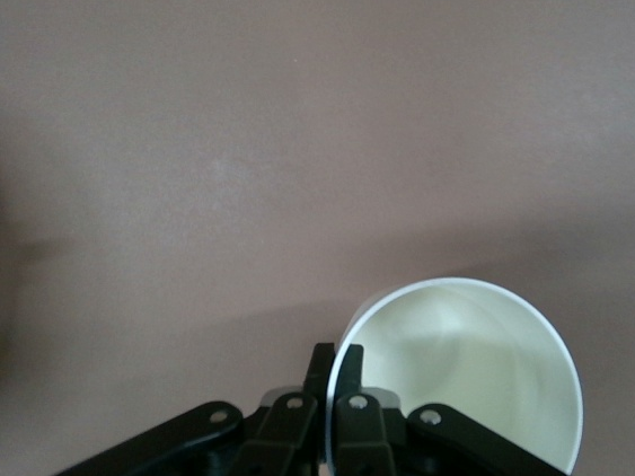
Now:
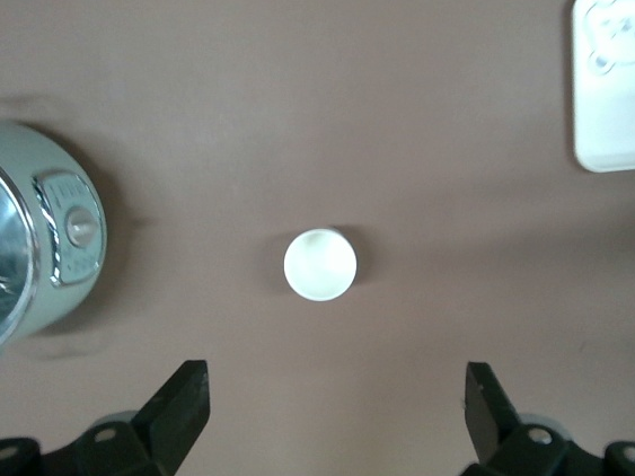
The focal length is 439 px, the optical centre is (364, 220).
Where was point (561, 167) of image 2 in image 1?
out of view
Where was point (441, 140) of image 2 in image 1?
[606, 46]
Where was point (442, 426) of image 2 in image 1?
out of view
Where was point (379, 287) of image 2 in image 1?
hidden
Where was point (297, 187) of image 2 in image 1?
[339, 157]
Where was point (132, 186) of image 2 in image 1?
[21, 180]
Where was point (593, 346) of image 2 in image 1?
out of view
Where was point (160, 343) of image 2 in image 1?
out of view
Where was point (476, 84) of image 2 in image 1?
out of view
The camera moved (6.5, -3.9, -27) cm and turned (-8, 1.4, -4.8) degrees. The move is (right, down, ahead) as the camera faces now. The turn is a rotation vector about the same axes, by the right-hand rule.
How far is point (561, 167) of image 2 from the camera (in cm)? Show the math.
In image 1: out of view, so can't triangulate
Depth: about 54.5 cm
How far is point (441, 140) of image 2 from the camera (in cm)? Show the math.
In image 1: (606, 46)
Lens distortion: small
Without the rotation = (606, 46) rotated by (8, -1.4, 4.8) degrees = (624, -4)
Parallax in x = 624 - 441 = 183 px
Pixels from centre = 624 - 364 = 260 px
Depth = (focal length * move right - pixels from centre * move ahead) / parallax = (439 * 6.5 - 260 * (-27)) / 183 = (2853.5 - (-7020)) / 183 = 9873.5 / 183 = 54.0 cm
